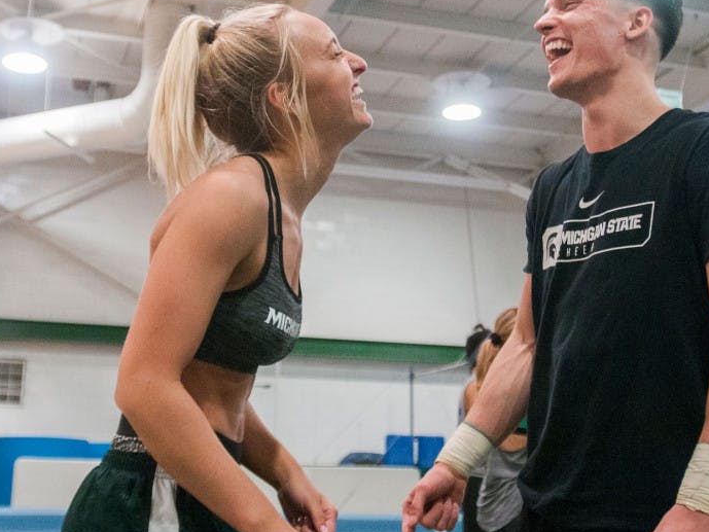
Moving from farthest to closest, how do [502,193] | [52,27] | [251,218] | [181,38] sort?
[502,193], [52,27], [181,38], [251,218]

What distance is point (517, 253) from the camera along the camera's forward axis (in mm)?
11343

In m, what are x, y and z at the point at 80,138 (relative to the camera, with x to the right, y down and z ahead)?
(-2.38, -1.11, 7.31)

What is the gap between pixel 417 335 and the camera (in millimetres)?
10655

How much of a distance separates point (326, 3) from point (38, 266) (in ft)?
15.4

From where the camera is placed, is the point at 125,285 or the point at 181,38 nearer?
the point at 181,38

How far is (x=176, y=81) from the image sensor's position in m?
1.31

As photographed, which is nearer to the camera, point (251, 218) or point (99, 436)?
point (251, 218)

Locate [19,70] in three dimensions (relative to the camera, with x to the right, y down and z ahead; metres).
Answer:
(-2.76, -1.61, 6.87)

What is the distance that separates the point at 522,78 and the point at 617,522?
26.1ft

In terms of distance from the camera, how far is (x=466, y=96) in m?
8.38

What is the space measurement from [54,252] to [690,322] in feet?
29.4

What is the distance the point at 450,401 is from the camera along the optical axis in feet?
34.7

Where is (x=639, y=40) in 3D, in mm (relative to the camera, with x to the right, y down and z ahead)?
(484, -384, 1496)

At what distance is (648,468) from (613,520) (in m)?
0.09

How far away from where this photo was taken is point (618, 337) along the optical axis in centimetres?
130

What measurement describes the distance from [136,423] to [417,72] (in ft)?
25.3

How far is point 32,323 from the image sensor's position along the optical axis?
29.7 feet

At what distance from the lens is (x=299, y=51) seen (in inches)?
53.8

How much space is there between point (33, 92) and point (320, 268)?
152 inches

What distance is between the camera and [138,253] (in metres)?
9.64

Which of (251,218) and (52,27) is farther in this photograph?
(52,27)

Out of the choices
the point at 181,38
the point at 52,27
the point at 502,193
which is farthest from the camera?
the point at 502,193
